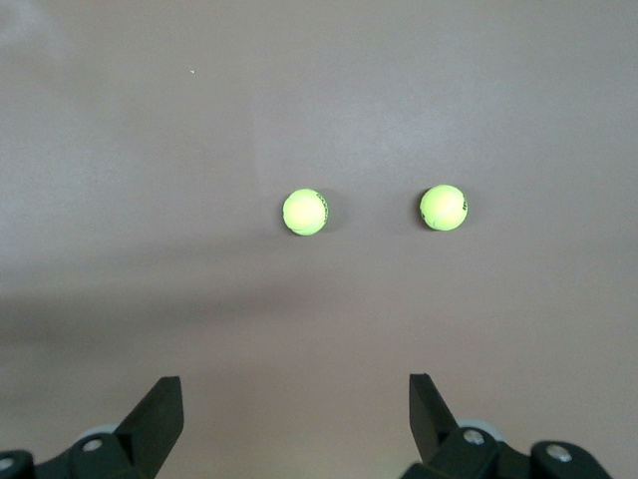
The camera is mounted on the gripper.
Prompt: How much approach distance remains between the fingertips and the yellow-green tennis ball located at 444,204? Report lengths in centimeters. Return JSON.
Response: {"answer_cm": 39}

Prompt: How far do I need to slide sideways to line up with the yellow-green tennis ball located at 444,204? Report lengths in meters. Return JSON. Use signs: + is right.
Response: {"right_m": 0.19}

